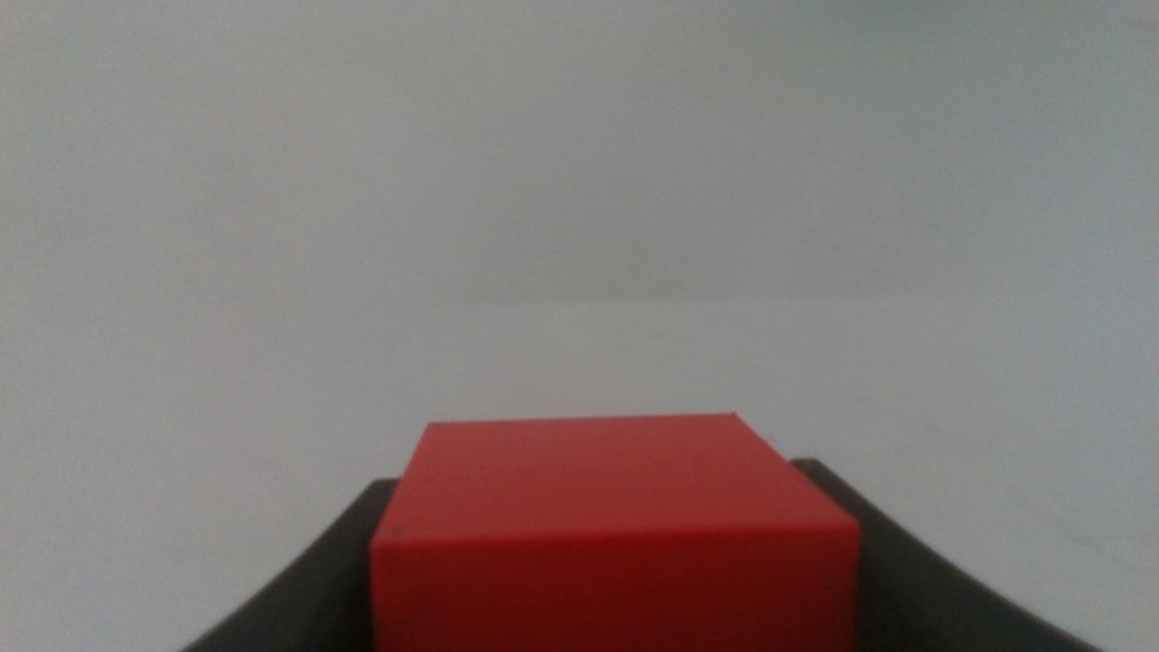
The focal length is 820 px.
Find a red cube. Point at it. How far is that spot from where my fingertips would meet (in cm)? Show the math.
Where the fingertips would meet: pixel (606, 540), depth ≈ 11.9 cm
Red cube: pixel (625, 533), depth ≈ 9.5 cm
Forward = object depth - fingertip depth = 9.5 - 11.9 = -2.4 cm
Right of the fingertips ≈ 0.1 cm
Down from the fingertips ≈ -0.7 cm
Straight-line distance = √(forward² + right² + down²) = √((-2.4)² + 0.1² + (-0.7)²) = 2.5 cm
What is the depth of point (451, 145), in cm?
20.6
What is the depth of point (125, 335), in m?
0.200
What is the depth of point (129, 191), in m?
0.199
